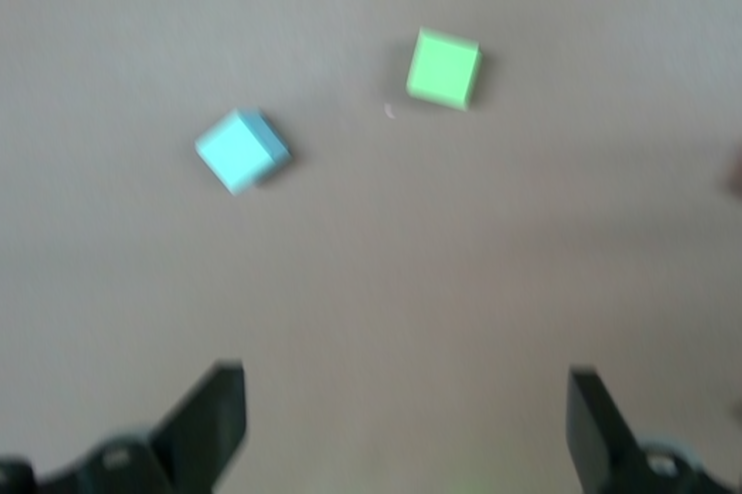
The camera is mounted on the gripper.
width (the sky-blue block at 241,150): 3 inches
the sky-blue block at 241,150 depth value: 22 inches
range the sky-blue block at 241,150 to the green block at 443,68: 9 inches
